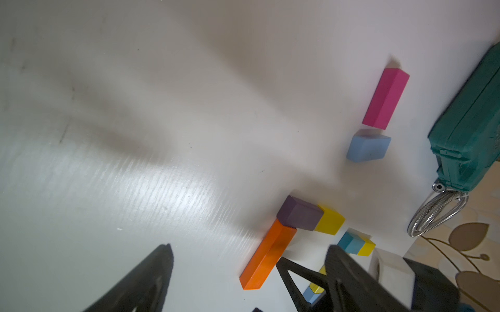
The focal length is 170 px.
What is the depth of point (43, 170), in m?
0.098
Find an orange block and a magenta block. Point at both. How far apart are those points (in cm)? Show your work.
Orange block: pixel (275, 243), depth ~ 20.1 cm
Magenta block: pixel (394, 78), depth ~ 18.5 cm
Difference in the image plane ~ 21.3 cm
Depth difference = 20.1 - 18.5 = 1.6 cm
Distance = sqrt(difference in the image plane**2 + depth difference**2) = sqrt(21.3**2 + 1.6**2) = 21.4 cm
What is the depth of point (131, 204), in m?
0.127
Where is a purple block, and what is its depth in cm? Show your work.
Pixel: (299, 215)
Edge pixels: (295, 227), (305, 201)
Size in pixels = sqrt((305 - 295)**2 + (227 - 201)**2) = 28 px
Actual size ~ 3.2 cm
Distance from the camera = focal length * actual size / size in pixels = 170 * 3.2 / 28 = 19.4 cm
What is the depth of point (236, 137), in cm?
14.4
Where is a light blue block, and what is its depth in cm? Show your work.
Pixel: (368, 146)
Edge pixels: (368, 134), (369, 160)
Size in pixels = sqrt((369 - 368)**2 + (160 - 134)**2) = 26 px
Actual size ~ 3.1 cm
Distance from the camera = focal length * actual size / size in pixels = 170 * 3.1 / 26 = 20.3 cm
